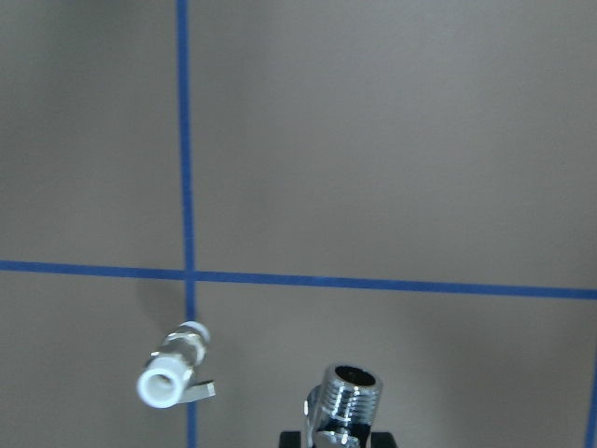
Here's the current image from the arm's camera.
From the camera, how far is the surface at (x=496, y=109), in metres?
roughly 0.377 metres
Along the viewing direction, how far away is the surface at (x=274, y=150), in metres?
roughly 0.393 metres
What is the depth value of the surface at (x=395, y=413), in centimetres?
roughly 42.3 centimetres
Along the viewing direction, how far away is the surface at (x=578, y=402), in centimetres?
roughly 41.2 centimetres
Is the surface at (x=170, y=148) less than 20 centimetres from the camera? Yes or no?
no
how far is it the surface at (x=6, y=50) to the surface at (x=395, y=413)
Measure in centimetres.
roughly 50.2 centimetres
